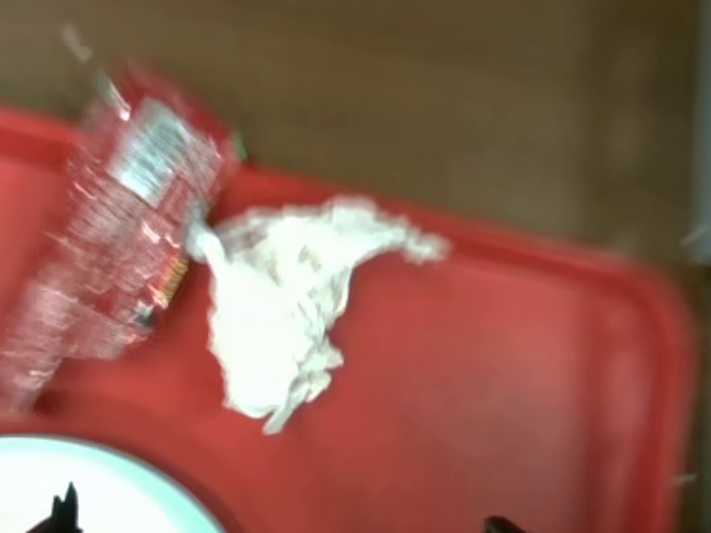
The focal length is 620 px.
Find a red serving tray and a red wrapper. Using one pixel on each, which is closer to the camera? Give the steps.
Red serving tray: pixel (503, 404), depth ≈ 29.7 cm
Red wrapper: pixel (155, 153), depth ≈ 22.8 cm
Compare the depths: 22.8 < 29.7
Answer: red wrapper
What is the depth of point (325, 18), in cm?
27.7
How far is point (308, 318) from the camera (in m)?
0.235
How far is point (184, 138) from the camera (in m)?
0.233
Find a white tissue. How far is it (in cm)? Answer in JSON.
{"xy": [283, 255], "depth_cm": 23.6}
